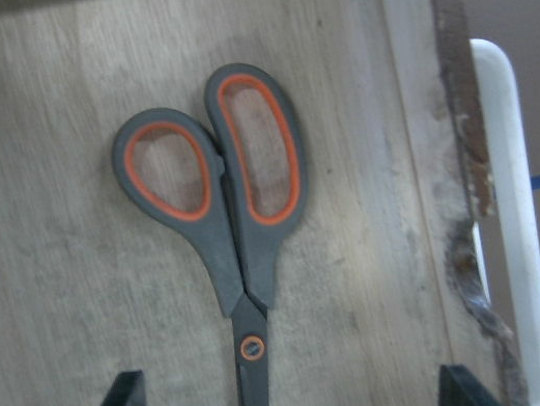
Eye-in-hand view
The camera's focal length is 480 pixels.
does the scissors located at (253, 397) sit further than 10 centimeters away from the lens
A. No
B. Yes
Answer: B
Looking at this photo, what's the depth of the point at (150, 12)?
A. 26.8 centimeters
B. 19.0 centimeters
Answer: B
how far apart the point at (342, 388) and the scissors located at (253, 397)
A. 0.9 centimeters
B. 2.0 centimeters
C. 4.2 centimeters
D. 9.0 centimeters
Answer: C
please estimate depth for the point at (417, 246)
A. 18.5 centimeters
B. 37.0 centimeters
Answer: A
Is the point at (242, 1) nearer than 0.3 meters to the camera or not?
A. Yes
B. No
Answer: A
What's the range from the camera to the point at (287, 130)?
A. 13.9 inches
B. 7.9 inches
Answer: B
